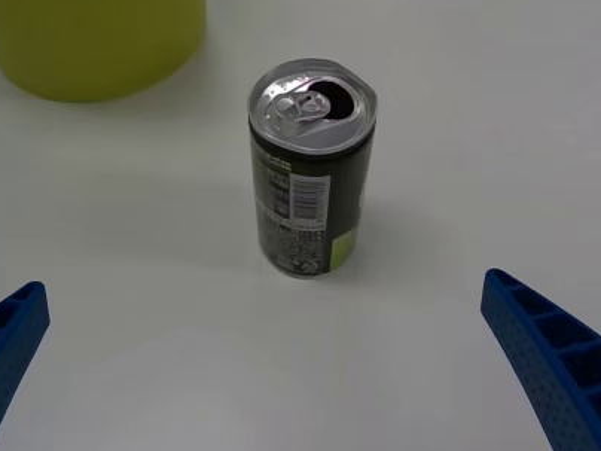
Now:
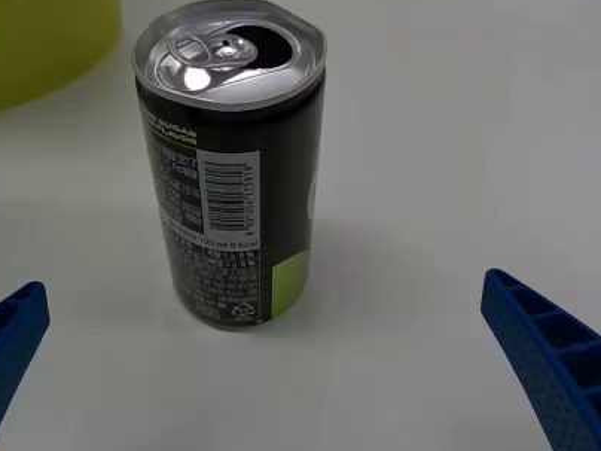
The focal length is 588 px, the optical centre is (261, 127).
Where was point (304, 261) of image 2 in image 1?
[354, 234]
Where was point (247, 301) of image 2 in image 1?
[314, 260]
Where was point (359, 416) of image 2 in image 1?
[388, 340]
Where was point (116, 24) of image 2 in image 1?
[203, 22]
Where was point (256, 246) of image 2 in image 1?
[323, 228]
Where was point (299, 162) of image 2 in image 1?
[355, 178]
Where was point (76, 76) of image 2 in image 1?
[174, 69]
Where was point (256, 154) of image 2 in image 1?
[328, 177]
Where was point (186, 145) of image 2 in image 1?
[283, 169]
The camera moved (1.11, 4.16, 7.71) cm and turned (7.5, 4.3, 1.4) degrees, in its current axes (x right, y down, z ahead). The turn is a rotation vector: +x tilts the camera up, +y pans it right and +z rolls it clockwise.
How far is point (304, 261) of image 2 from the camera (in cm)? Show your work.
In image 1: (354, 234)
Lens distortion: small
Corrected for the turn = (354, 234) rotated by (-7.5, -4.3, -1.4) degrees = (315, 313)
Disparity in y = 313 - 261 = 52 px
Pixels from centre = 313 - 127 = 186 px
Depth = (focal length · move down - pixels from centre · move ahead) / disparity = (588 · 4.16 - 186 · 7.71) / 52 = (2446.08 - 1434.06) / 52 = 1012.02 / 52 = 19.5 cm
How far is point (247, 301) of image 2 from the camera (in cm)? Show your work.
In image 1: (314, 260)
Lens distortion: small
Corrected for the turn = (314, 260) rotated by (-7.5, -4.3, -1.4) degrees = (275, 342)
Disparity in y = 342 - 301 = 41 px
Pixels from centre = 342 - 127 = 215 px
Depth = (focal length · move down - pixels from centre · move ahead) / disparity = (588 · 4.16 - 215 · 7.71) / 41 = (2446.08 - 1657.65) / 41 = 788.43 / 41 = 19.2 cm
